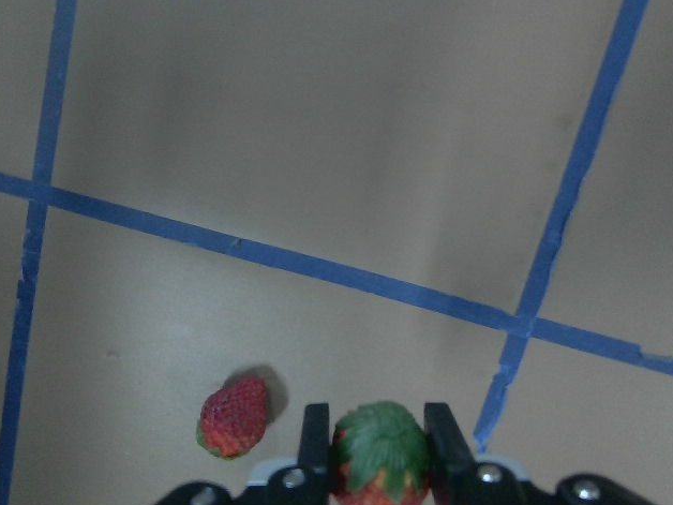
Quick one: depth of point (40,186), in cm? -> Around 24.1 centimetres.
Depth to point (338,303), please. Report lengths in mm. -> Around 235 millimetres.
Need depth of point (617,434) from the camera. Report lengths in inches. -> Around 9.1 inches.
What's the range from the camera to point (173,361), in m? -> Around 0.250 metres.
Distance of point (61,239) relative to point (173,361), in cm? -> Around 8.1 centimetres.
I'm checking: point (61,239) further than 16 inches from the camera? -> No.
